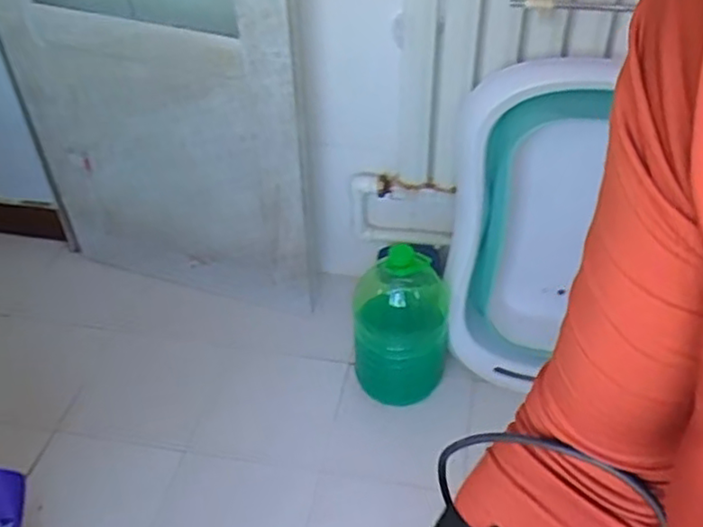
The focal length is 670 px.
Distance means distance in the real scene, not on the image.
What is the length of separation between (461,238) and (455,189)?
0.408 ft

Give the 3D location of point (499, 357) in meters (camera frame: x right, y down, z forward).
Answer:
(0.322, 0.204, 1.445)

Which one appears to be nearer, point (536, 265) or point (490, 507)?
point (490, 507)

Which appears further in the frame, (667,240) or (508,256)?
(508,256)

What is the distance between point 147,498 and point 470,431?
69.9cm

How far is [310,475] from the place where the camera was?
137.5 cm

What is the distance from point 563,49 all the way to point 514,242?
1.267ft

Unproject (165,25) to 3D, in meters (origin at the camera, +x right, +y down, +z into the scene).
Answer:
(-0.351, -0.450, 1.296)

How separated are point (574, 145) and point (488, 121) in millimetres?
176

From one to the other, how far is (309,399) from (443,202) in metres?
0.524

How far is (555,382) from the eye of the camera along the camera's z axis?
1.012 ft

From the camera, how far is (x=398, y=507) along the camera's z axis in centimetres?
136.4

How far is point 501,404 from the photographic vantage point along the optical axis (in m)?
1.537

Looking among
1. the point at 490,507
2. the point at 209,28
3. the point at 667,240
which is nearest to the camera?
the point at 667,240

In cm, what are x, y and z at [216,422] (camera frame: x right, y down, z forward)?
(-28.3, 33.6, 143.6)

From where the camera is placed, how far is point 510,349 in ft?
4.735

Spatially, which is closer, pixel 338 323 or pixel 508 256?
pixel 508 256

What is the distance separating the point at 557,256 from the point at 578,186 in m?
0.171

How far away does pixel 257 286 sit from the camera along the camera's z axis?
5.242 feet

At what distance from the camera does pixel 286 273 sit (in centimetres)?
158.3

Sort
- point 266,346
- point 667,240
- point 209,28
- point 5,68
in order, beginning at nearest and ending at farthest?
point 667,240
point 209,28
point 5,68
point 266,346

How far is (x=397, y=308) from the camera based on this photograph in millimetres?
1330

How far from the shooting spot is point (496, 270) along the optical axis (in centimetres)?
138.9
